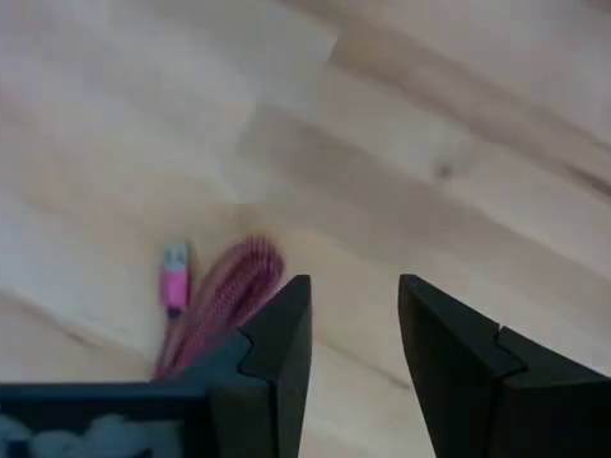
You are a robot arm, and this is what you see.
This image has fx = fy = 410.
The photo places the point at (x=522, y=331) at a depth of 21 cm.
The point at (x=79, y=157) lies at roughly 20 cm from the camera.
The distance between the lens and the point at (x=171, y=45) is 19 cm.
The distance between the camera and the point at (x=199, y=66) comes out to 19 cm.
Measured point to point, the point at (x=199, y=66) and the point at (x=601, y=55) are 19 cm apart.
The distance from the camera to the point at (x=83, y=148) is 20 cm.
